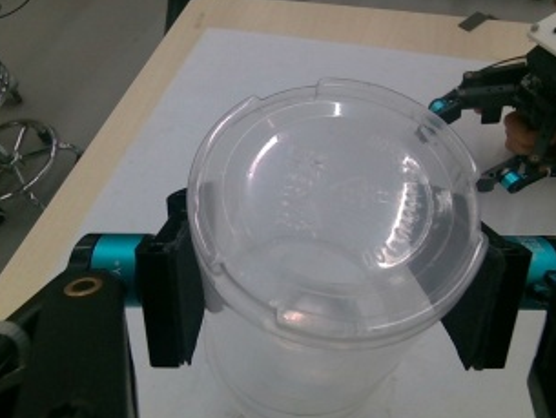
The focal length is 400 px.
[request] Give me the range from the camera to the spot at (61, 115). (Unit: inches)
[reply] 57.8 in
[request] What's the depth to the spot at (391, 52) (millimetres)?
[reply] 543 mm
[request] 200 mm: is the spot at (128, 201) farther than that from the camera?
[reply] yes
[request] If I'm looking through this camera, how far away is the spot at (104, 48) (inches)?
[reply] 65.0 in
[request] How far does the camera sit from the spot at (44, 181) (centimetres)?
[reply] 134.9 cm
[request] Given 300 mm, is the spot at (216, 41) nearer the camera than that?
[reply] no
